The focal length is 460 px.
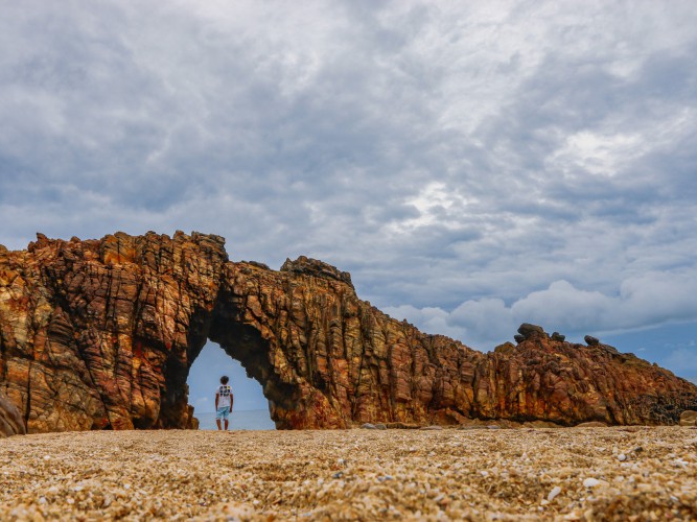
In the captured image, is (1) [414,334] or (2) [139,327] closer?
(2) [139,327]

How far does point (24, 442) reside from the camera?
67.5ft

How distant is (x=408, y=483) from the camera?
788 centimetres

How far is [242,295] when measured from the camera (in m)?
46.5

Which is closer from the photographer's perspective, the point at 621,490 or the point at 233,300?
the point at 621,490

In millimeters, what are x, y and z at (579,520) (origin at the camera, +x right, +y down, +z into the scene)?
(3305, 3717, 6438)

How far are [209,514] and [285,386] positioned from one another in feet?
130

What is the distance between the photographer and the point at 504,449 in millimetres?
13749

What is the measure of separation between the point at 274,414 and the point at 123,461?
1382 inches

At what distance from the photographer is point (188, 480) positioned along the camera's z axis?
414 inches

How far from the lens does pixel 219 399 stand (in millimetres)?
34641

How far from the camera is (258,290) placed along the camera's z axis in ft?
157

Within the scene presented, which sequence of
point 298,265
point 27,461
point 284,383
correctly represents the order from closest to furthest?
point 27,461 → point 284,383 → point 298,265

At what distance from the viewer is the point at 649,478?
7371mm

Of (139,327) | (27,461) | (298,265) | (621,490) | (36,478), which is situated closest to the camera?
(621,490)

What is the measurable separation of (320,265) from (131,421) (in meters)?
27.0

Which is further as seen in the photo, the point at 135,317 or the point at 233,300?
the point at 233,300

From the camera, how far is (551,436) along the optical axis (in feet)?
63.8

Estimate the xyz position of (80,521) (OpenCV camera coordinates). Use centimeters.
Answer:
(-445, 434, 772)

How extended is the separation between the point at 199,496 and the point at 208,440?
15.5m

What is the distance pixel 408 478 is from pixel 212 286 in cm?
3921

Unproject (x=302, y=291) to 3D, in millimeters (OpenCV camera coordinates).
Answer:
(-5009, 3414, 50213)

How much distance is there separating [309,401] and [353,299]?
1345cm
